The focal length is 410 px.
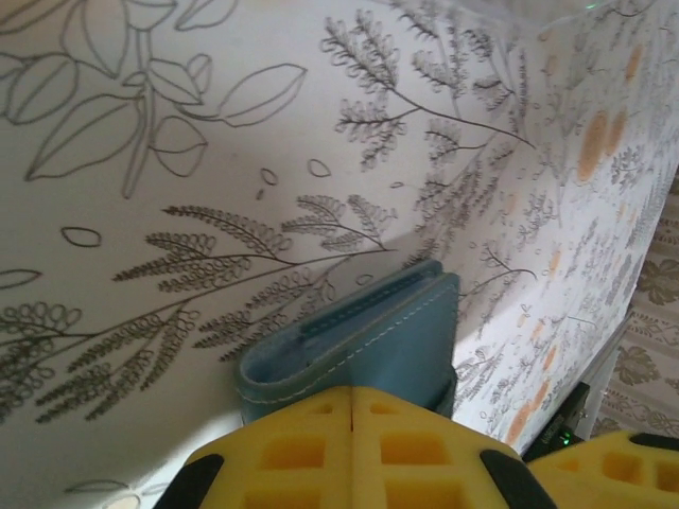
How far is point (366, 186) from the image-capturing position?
0.10 meters

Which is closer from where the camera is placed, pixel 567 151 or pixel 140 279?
pixel 140 279

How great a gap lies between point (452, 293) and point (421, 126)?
0.05 meters

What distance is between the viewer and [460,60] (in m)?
0.12

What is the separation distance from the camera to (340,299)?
11.1cm

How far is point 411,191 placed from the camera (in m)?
0.12

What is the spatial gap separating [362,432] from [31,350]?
53 millimetres

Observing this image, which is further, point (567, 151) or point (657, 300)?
point (657, 300)

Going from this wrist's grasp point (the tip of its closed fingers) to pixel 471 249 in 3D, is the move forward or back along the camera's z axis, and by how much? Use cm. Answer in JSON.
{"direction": "forward", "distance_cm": 6.4}

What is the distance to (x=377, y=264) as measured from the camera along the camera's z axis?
0.12 metres

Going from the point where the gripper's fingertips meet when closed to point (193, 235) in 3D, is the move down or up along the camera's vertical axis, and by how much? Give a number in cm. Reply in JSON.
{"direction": "up", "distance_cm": 3.8}

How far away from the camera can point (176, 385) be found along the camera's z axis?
82 mm

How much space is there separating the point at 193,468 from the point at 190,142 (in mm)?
51

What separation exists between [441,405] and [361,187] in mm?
76

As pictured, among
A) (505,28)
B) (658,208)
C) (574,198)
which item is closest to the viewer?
(505,28)

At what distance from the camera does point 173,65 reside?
0.06 meters

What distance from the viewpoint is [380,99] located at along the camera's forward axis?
0.10m

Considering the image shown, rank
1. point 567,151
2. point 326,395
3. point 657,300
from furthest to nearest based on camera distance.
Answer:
point 657,300 > point 567,151 > point 326,395

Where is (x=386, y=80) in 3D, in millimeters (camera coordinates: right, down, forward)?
(10, -42, 98)

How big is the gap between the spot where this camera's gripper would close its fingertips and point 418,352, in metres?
0.03

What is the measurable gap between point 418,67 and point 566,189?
14.9cm

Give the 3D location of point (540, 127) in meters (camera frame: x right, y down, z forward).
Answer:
(0.081, -0.052, 0.169)

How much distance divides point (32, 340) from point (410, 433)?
2.42 inches

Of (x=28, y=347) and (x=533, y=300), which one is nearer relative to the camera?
(x=28, y=347)

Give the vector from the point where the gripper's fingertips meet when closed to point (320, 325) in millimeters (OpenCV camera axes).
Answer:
(-7, -17, 9)

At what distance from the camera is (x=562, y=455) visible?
0.437 ft

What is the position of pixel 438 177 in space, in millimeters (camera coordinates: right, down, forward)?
(29, -24, 127)
